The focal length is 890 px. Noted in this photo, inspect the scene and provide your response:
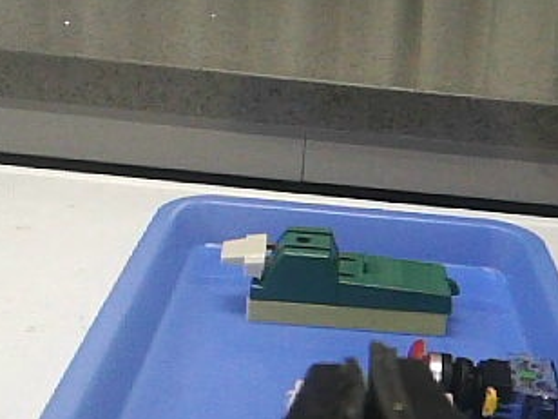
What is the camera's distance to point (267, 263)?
52.5cm

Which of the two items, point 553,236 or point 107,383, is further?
point 553,236

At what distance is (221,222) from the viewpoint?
621 mm

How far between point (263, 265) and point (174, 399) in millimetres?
101

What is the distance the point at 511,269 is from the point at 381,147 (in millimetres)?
170

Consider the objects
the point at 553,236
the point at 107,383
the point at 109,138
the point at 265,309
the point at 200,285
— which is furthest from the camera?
the point at 109,138

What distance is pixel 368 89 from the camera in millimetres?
693

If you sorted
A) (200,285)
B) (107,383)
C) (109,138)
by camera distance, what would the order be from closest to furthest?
1. (107,383)
2. (200,285)
3. (109,138)

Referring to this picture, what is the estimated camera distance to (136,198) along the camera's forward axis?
70.0 centimetres

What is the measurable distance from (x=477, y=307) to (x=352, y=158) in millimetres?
203

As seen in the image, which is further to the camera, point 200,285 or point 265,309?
point 200,285

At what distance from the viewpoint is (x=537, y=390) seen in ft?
1.40

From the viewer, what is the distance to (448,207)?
0.73 meters

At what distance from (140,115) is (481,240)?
29.2 centimetres

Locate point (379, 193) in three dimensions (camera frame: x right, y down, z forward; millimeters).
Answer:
(83, -14, 733)

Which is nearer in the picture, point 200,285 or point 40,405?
point 40,405

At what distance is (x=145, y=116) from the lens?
72.5 centimetres

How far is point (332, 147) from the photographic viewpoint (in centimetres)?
71.9

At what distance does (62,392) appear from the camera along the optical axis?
1.351 feet

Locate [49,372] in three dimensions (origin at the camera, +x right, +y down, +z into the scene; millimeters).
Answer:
(-119, 85, 480)

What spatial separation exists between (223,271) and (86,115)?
0.22 m

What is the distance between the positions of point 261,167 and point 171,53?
0.390ft

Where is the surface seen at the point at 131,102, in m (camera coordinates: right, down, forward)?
(-0.116, -0.085, 0.720)
